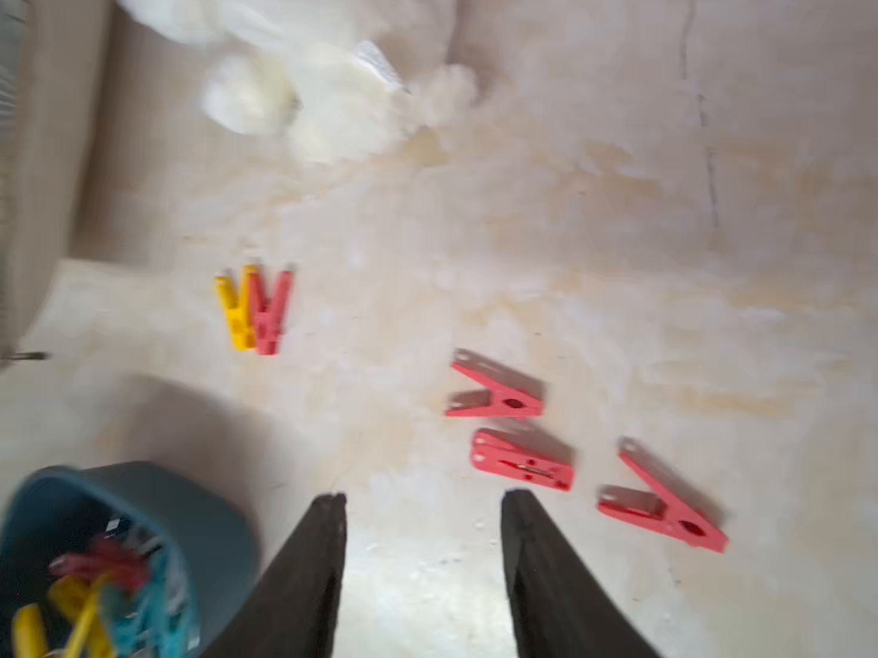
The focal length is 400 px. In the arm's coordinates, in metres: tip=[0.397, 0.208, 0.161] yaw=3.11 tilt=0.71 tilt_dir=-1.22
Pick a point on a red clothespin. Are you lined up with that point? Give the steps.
Red clothespin: at (500, 457)
Going straight down, the gripper lands at: (500, 445)
Gap right in the picture ≈ 0.001 m
Gap up in the picture ≈ -0.005 m
Picture right, in the arm's axes = (cos(yaw), sin(yaw)) = (cos(3.11), sin(3.11)) = (-1.000, 0.032)
Picture up, in the arm's axes = (-sin(yaw), cos(yaw)) = (-0.032, -1.000)
Move = gap right × picture right + gap up × picture up = 0.001 × (-1.000, 0.032) + (-0.005) × (-0.032, -1.000) = (-0.001, 0.005) m
Goal = tip + move = (0.397, 0.208) + (-0.001, 0.005) = (0.396, 0.213) m
Length of the move = √((-0.001)² + 0.005²) = 0.005 m
Lined up (within 0.02 m)? 0.005 < 0.02, so yes
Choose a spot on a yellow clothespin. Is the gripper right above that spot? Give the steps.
Yellow clothespin: at (234, 304)
Going straight down, the gripper lands at: (500, 445)
Gap right in the picture ≈ -0.187 m
Gap up in the picture ≈ 0.080 m
Picture right, in the arm's axes = (cos(yaw), sin(yaw)) = (cos(3.11), sin(3.11)) = (-1.000, 0.032)
Picture up, in the arm's axes = (-sin(yaw), cos(yaw)) = (-0.032, -1.000)
Move = gap right × picture right + gap up × picture up = -0.187 × (-1.000, 0.032) + 0.080 × (-0.032, -1.000) = (0.184, -0.086) m
Goal = tip + move = (0.397, 0.208) + (0.184, -0.086) = (0.581, 0.122) m
Length of the move = √(0.184² + (-0.086)²) = 0.203 m
Lined up (within 0.02 m)? 0.203 ≥ 0.02, so no
